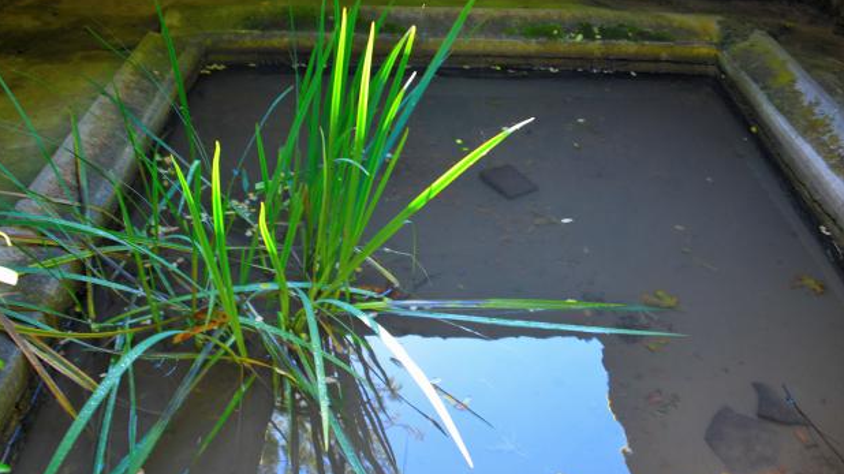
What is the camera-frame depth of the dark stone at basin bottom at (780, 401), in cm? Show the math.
Opposite edges: (752, 383), (805, 424)
Real size across the view ≈ 16.3 cm
Size in the image = sqrt((805 - 752)^2 + (424 - 383)^2) = 67 px
Focal length ≈ 830 px
Depth = focal length * real size / size in the image = 830 * 16.3 / 67 = 201.9 cm
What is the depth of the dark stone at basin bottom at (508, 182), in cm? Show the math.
Opposite edges: (479, 172), (537, 189)
Real size across the view ≈ 19.7 cm
Size in the image = sqrt((537 - 479)^2 + (189 - 172)^2) = 60 px
Depth = focal length * real size / size in the image = 830 * 19.7 / 60 = 272.5 cm
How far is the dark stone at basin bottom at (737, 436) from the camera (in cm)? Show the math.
Opposite edges: (704, 439), (779, 439)
Real size across the view ≈ 17.5 cm
Size in the image = 779 - 704 = 75 px
Depth = focal length * real size / size in the image = 830 * 17.5 / 75 = 193.7 cm
